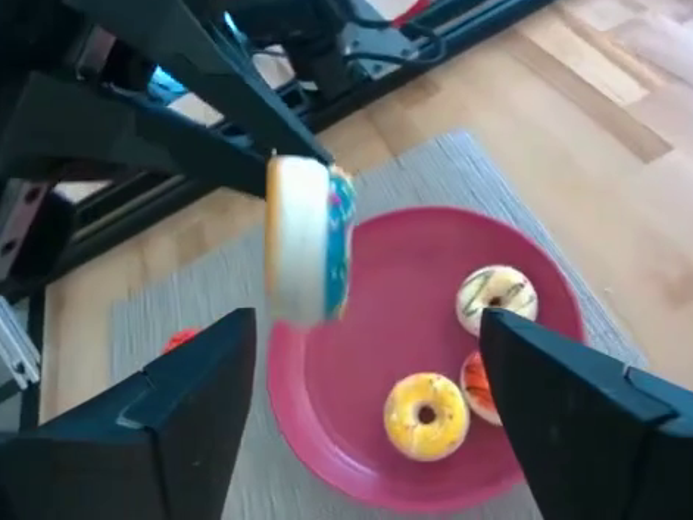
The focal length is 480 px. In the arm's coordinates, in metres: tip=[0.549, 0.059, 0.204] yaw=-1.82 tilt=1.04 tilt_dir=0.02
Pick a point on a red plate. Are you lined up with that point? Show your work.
Red plate: at (337, 364)
Going straight down, the gripper lands at: (498, 482)
Gap right in the image ≈ -0.093 m
Gap up in the image ≈ 0.083 m
Image right, in the arm's axes = (cos(yaw), sin(yaw)) = (cos(-1.82), sin(-1.82)) = (-0.247, -0.969)
Image up, in the arm's axes = (-sin(yaw), cos(yaw)) = (0.969, -0.247)
Move = gap right × image right + gap up × image up = -0.093 × (-0.247, -0.969) + 0.083 × (0.969, -0.247) = (0.103, 0.070) m
New position = tip + move = (0.549, 0.059) + (0.103, 0.070) = (0.652, 0.129) m
Distance to move = √(0.103² + 0.070²) = 0.125 m
Lined up (within 0.02 m)? 0.125 ≥ 0.02, so no
